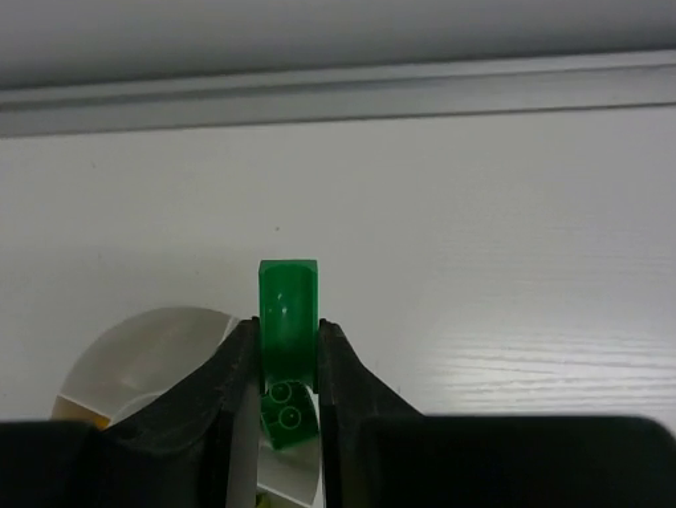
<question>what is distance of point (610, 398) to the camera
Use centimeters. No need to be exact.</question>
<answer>34 centimeters</answer>
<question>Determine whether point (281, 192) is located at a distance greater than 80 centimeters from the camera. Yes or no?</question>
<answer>No</answer>
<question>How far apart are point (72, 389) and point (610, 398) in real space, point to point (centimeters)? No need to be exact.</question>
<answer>33 centimeters</answer>
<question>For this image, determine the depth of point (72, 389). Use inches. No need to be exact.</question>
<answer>11 inches</answer>
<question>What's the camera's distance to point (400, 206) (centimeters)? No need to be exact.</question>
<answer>37 centimeters</answer>
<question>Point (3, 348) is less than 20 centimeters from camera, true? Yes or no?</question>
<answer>No</answer>
